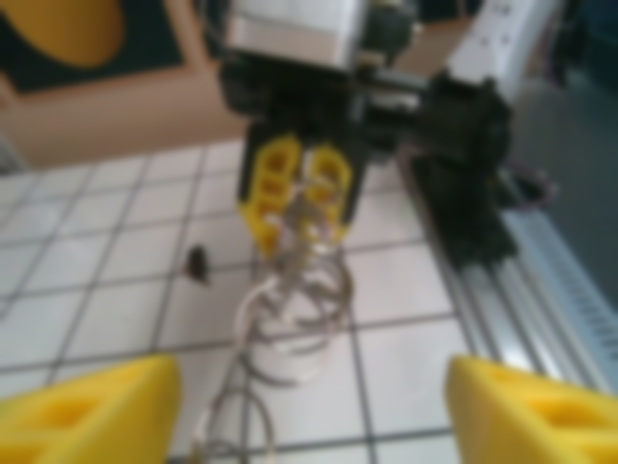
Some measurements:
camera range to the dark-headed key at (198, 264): 17.4 inches
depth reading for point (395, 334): 13.8 inches
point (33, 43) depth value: 24.2 inches
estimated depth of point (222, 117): 28.1 inches
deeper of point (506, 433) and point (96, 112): Point (96, 112)
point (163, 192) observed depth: 22.6 inches
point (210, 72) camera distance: 25.8 inches
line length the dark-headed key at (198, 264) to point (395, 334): 9.2 inches
